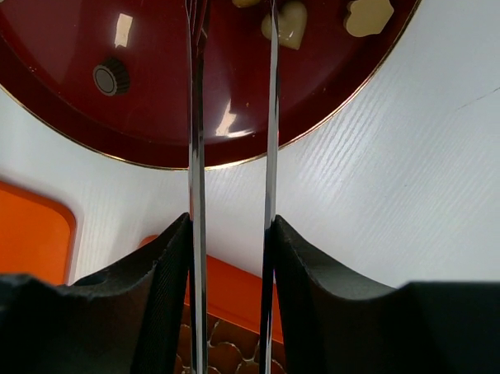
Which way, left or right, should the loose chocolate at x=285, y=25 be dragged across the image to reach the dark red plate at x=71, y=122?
Left.
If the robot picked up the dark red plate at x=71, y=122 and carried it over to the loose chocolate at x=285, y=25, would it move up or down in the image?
Up.
